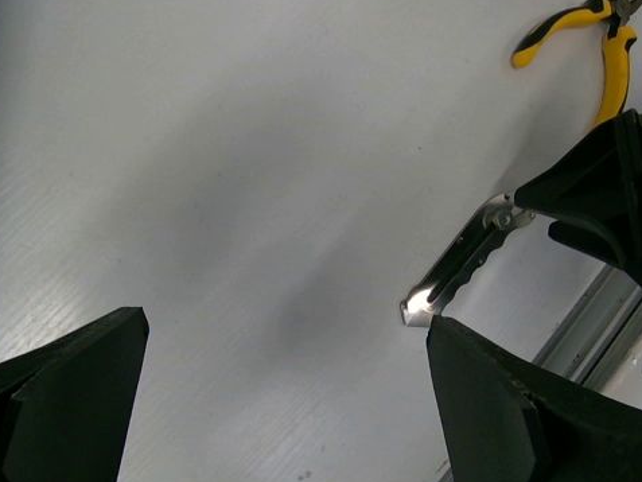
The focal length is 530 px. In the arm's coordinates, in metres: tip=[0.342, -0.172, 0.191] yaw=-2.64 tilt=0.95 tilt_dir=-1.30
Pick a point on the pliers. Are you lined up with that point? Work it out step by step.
Pliers: at (614, 10)
Where the gripper would land if lowered straight down: (206, 302)
Offset right in the picture ~ 0.299 m
Offset up in the picture ~ 0.219 m
Picture right, in the arm's axes = (cos(yaw), sin(yaw)) = (cos(-2.64), sin(-2.64)) = (-0.877, -0.481)
Picture up, in the arm's axes = (-sin(yaw), cos(yaw)) = (0.481, -0.877)
Move = offset right * picture right + offset up * picture up = 0.299 * (-0.877, -0.481) + 0.219 * (0.481, -0.877) = (-0.157, -0.336) m
Target = tip + move = (0.342, -0.172) + (-0.157, -0.336) = (0.185, -0.508) m
Distance to move = sqrt((-0.157)**2 + (-0.336)**2) = 0.371 m
Lined up (within 0.02 m)? 0.371 >= 0.02, so no
